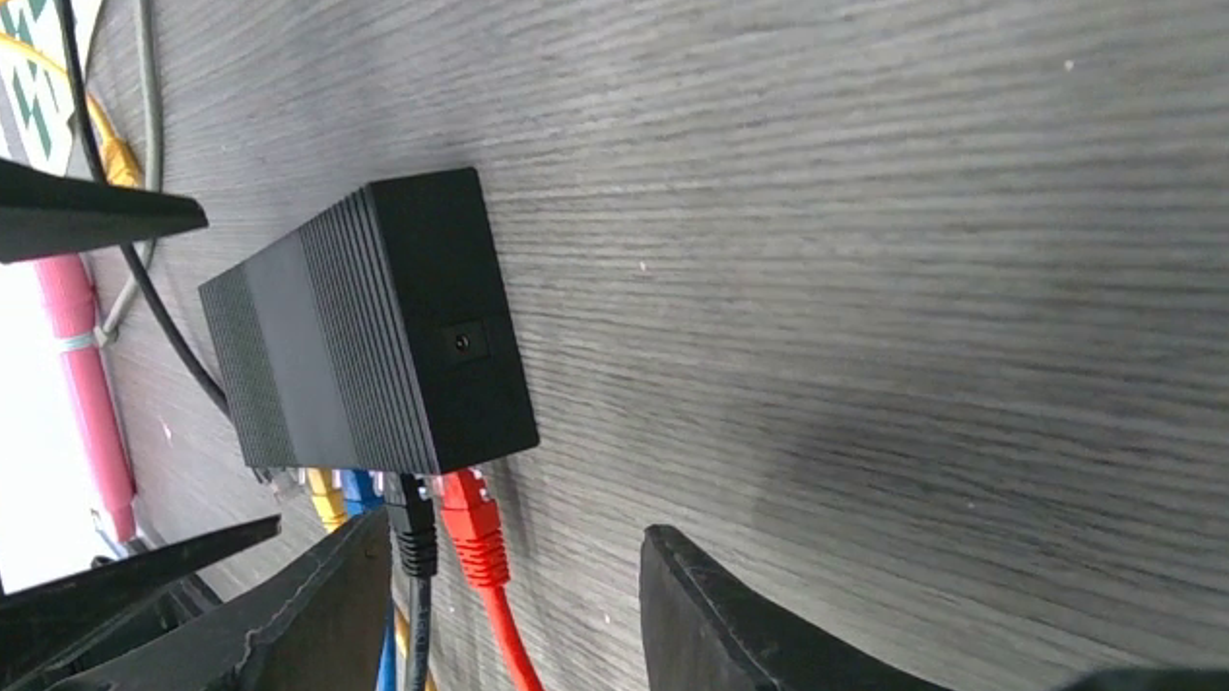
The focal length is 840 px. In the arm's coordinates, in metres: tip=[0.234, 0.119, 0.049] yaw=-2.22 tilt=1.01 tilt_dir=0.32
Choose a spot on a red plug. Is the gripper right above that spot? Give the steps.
Red plug: pixel (468, 505)
Where the gripper would land: (658, 476)
Offset right in the image: about -0.047 m
Offset up in the image: about -0.021 m
Image right, in the arm's axes = (cos(yaw), sin(yaw)) = (cos(-2.22), sin(-2.22)) = (-0.605, -0.797)
Image up, in the arm's axes = (-sin(yaw), cos(yaw)) = (0.797, -0.605)
Move = offset right * image right + offset up * image up = -0.047 * (-0.605, -0.797) + (-0.021) * (0.797, -0.605) = (0.012, 0.050) m
New position = tip + move = (0.234, 0.119) + (0.012, 0.050) = (0.246, 0.169) m
Length of the move = sqrt(0.012^2 + 0.050^2) = 0.051 m
Lined up (within 0.02 m)? 0.051 >= 0.02, so no
